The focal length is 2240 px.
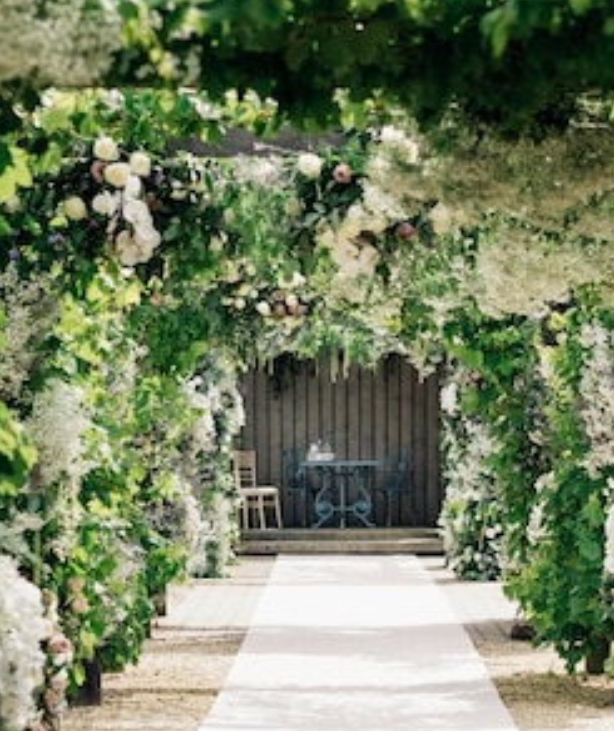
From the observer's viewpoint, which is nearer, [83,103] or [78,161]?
[83,103]

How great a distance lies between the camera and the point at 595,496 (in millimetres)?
10839

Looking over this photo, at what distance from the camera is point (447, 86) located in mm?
5378

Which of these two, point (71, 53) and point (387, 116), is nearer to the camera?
point (71, 53)

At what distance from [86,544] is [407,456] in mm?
17224

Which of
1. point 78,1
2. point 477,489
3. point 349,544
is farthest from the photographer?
point 349,544

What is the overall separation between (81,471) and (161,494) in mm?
4034

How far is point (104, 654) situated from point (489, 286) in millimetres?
4342

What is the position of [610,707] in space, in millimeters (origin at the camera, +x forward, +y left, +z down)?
(11192, -1524, 1719)

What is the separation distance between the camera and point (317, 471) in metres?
26.5

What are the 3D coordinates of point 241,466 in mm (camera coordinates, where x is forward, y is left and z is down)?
(26275, 763, 1191)

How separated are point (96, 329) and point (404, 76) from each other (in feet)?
14.0

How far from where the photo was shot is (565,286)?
290 inches

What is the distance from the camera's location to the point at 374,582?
2049 cm

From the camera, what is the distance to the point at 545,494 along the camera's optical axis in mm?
11664

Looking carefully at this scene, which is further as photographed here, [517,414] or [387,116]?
[517,414]

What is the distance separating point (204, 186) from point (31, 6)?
525 cm

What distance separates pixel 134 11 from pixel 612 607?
621cm

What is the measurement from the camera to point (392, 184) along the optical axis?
252 inches

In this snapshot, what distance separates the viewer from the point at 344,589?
19.6 metres

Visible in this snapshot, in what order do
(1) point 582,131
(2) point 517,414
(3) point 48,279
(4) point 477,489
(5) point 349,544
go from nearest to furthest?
(1) point 582,131 → (3) point 48,279 → (2) point 517,414 → (4) point 477,489 → (5) point 349,544

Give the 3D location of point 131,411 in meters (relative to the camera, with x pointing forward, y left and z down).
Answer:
(11.99, 0.94, 0.25)

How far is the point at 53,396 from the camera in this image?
8.54 meters
